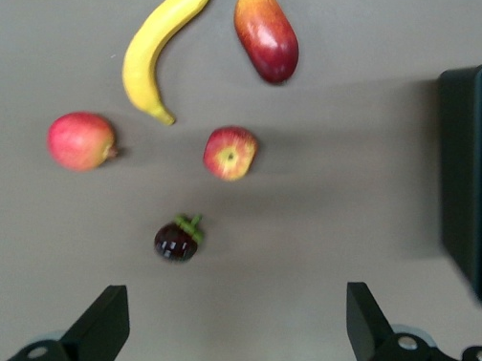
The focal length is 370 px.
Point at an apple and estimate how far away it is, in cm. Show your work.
Location: (231, 147)
Edge pixels: (217, 177), (241, 127)
Size in the image = sqrt((241 - 217)^2 + (177 - 127)^2) = 55 px
True size ≈ 7.1 cm
Distance from the camera = focal length * true size / size in the image = 370 * 7.1 / 55 = 47.8 cm
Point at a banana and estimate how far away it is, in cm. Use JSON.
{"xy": [186, 2], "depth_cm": 44.9}
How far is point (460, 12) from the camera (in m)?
0.479
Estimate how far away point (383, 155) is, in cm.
52.9
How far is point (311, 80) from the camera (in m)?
0.504
